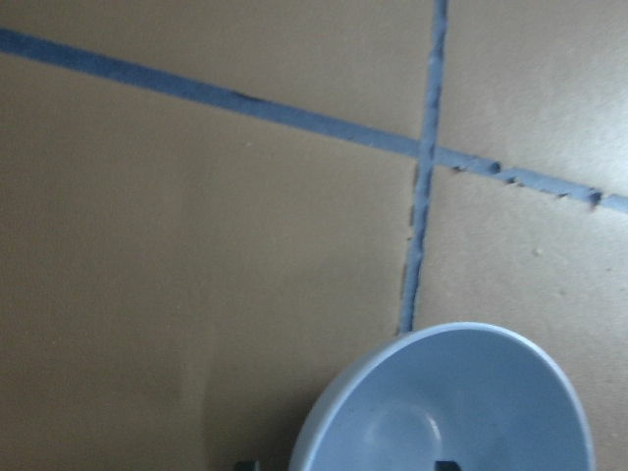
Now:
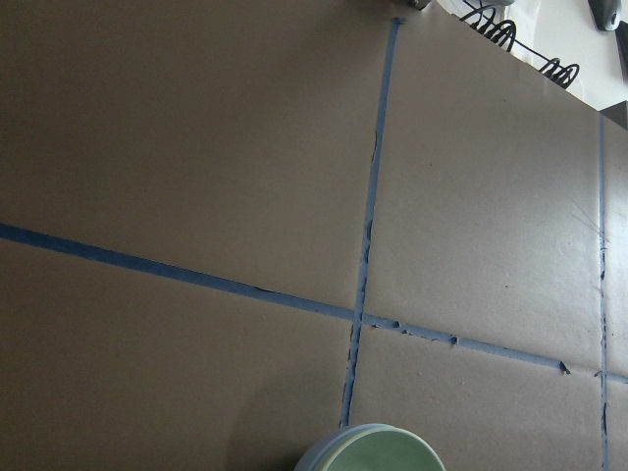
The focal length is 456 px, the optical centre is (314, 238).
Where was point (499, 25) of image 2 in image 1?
out of view
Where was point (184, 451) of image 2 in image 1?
[110, 375]
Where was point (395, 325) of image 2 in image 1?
[495, 169]
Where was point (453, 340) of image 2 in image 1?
[595, 197]
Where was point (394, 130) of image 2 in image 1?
out of view
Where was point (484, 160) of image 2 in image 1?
out of view
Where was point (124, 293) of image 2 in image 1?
out of view
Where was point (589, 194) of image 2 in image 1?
out of view
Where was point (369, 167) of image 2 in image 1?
out of view
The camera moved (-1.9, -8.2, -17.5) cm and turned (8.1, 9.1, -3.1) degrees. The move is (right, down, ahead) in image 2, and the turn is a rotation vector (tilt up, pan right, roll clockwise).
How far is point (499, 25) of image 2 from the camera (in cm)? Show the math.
In image 1: out of view, so can't triangulate
Depth by eye ≈ 65.2 cm
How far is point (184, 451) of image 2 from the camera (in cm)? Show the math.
In image 1: (110, 375)
Lens distortion: small
Corrected for the turn = (110, 375) rotated by (-8.1, -9.1, 3.1) degrees = (-10, 451)
Shift in x = -10 − 184 = -194 px
Pixels from centre = -10 − 314 = -324 px
Depth = (focal length × move right − pixels from centre × move ahead) ÷ shift = (456 × (-1.9) − (-324) × (-17.5)) ÷ (-194) = (-866.4 − 5670) ÷ (-194) = -6536.4 ÷ (-194) = 33.7 cm
